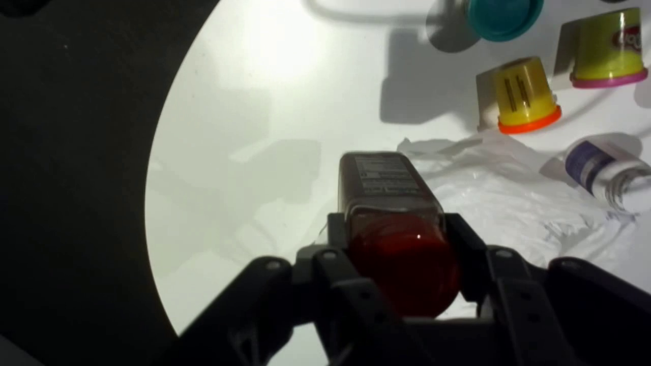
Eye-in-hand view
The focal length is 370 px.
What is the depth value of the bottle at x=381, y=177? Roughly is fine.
18 centimetres

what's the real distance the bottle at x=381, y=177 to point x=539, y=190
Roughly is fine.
30 centimetres

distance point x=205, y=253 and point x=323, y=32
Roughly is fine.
31 centimetres

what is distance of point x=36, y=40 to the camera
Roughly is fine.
113 centimetres

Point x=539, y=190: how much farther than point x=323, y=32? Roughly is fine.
6 centimetres

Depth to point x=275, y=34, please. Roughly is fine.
34 centimetres

